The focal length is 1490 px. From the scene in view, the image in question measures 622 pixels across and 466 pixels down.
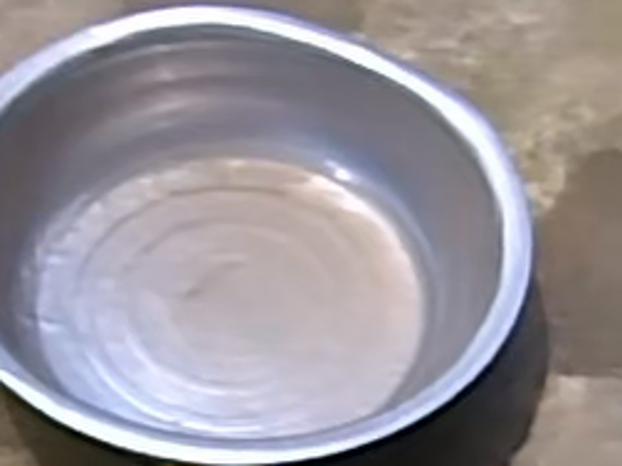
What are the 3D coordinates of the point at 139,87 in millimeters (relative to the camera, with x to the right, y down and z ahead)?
(-192, -163, 1679)

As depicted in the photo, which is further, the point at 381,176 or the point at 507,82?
the point at 507,82

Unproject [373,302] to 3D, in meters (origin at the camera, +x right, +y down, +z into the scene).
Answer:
(0.073, 0.081, 1.734)

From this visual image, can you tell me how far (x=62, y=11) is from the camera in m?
2.024

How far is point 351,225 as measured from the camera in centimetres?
178.7

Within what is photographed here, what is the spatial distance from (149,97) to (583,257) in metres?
0.569

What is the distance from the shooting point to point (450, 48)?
6.540 ft

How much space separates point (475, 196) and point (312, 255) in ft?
0.740

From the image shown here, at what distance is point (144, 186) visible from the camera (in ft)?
5.936

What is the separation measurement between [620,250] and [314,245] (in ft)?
1.256

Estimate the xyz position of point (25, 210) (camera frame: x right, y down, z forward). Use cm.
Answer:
(-31.9, -2.5, 167.2)

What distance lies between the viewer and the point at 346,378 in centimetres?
166.6

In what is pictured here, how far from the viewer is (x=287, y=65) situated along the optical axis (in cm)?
169.7

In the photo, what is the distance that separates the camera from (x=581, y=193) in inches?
74.08

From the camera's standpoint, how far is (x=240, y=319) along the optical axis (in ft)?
5.644

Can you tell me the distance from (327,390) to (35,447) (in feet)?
1.064

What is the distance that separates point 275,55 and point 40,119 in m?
0.272

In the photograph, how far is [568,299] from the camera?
5.871ft

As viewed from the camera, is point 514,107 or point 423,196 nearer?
point 423,196

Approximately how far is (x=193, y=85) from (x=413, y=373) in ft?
1.344
